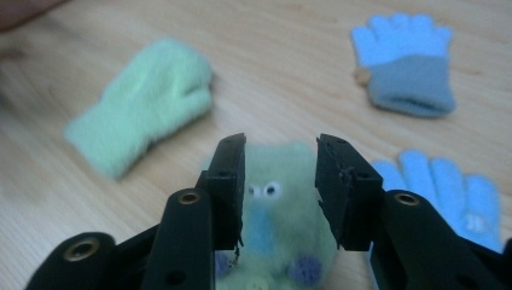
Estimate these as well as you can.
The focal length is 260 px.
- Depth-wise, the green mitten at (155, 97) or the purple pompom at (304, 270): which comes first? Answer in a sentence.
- In this photo, of the green mitten at (155, 97) and the purple pompom at (304, 270), the one closer to the camera is the purple pompom.
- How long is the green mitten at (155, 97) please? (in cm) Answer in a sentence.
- The estimated length of the green mitten at (155, 97) is 10.6 cm.
